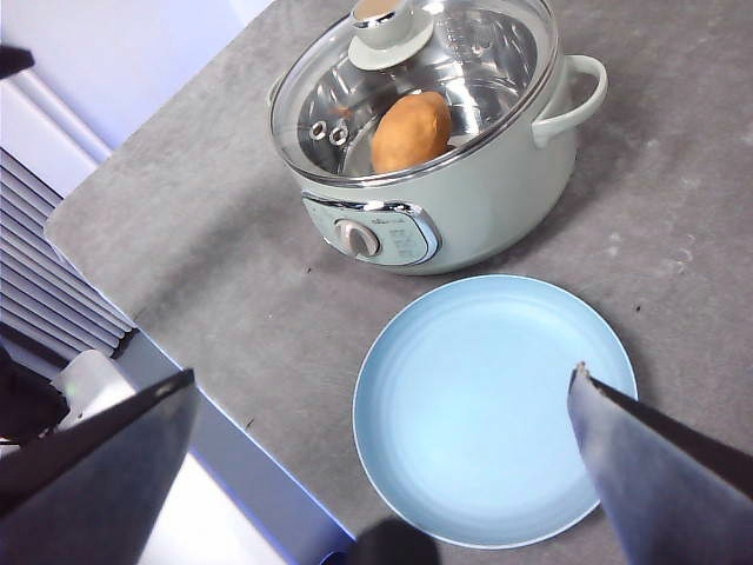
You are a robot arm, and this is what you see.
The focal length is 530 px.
Say how far the tool tip is from the orange-brown potato. Report lengths in centimeters.
Answer:
About 34.4 cm
Would the hand remain short of the light-blue plate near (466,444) following a 10 cm forward move along its axis?
Answer:
Yes
The gripper must shift which way to line up with the light-blue plate, left or right?
Answer:
Right
gripper cam: up or down to line up with the light-blue plate?
Answer:
Down
